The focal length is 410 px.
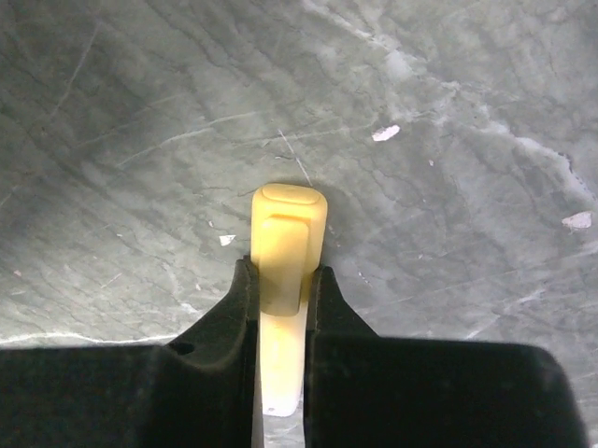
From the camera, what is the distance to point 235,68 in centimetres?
11.3

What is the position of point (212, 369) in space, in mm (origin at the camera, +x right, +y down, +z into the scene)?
(-14, 24, 68)

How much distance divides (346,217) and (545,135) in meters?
0.066

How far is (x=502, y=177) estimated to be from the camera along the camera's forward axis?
127 mm

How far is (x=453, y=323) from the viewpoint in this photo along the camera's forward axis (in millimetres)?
166

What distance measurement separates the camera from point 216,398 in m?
0.070

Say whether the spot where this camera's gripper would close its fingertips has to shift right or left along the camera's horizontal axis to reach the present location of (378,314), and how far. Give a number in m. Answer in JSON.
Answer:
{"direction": "right", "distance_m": 0.034}

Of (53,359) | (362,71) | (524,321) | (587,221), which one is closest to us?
(53,359)

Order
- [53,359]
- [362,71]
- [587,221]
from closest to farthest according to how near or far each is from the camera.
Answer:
[53,359]
[362,71]
[587,221]

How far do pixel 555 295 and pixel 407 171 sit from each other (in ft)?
0.274

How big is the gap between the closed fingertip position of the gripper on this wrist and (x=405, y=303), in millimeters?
48

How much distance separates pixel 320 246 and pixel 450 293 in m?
0.062

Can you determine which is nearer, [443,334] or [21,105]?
[21,105]

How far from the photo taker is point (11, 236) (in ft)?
0.502

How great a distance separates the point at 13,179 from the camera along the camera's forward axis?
0.138 meters

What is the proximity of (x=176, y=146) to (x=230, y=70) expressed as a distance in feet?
0.099

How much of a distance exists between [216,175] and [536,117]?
0.323 ft

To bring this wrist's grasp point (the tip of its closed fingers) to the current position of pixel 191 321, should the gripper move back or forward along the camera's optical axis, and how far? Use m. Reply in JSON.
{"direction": "forward", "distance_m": 0.025}

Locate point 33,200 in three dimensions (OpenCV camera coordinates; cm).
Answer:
(-9.2, -0.8, 14.3)

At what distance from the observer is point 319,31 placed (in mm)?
106

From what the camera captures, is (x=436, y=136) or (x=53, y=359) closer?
(x=53, y=359)

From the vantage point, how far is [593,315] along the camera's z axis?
0.160 metres

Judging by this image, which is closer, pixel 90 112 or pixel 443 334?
pixel 90 112

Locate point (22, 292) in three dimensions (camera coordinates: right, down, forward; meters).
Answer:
(-0.114, 0.028, 0.170)

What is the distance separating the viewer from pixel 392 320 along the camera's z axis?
167mm

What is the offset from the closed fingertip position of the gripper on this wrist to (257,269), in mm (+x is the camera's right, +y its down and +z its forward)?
(-12, -3, -14)

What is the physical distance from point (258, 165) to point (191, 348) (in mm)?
69
